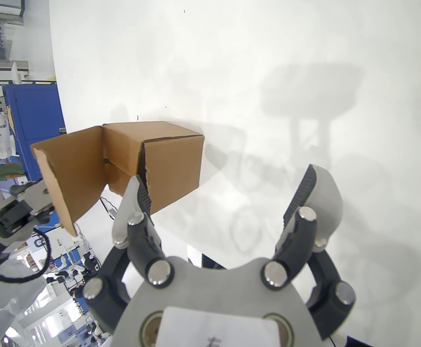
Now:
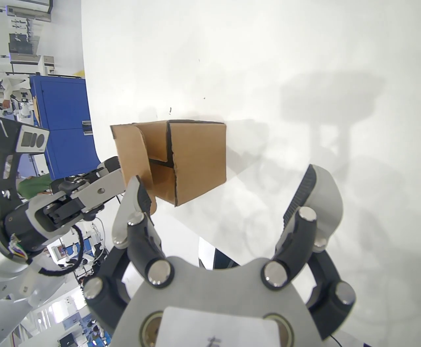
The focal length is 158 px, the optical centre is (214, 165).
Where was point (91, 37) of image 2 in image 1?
[61, 44]
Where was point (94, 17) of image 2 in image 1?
[63, 25]
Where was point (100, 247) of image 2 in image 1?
[90, 257]
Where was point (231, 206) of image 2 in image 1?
[205, 209]
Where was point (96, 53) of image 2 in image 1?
[67, 60]
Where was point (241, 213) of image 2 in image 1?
[214, 215]
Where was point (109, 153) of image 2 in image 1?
hidden
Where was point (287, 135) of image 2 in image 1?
[246, 142]
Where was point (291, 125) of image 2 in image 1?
[248, 132]
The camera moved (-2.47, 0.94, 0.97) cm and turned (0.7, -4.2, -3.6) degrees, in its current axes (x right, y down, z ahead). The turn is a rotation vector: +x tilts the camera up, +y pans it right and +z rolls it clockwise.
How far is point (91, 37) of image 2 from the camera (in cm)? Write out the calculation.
Match in image 1: (61, 44)
Lens distortion: too large to triangulate
Depth by eye ≈ 42.0 cm
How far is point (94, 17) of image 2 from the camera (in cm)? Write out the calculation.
Match in image 1: (63, 25)
Lens distortion: too large to triangulate
Depth by eye ≈ 38.4 cm
